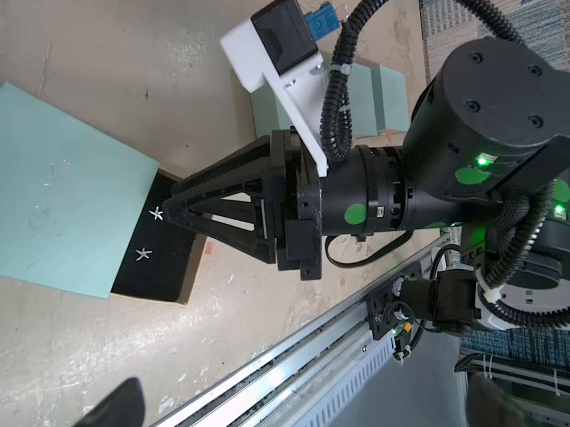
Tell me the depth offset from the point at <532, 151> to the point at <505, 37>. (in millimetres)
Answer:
About 38 millimetres.
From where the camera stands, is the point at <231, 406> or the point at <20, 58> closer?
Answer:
The point at <20, 58>.
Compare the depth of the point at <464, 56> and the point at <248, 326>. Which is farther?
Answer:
The point at <248, 326>.
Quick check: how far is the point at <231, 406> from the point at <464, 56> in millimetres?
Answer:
About 316 millimetres.
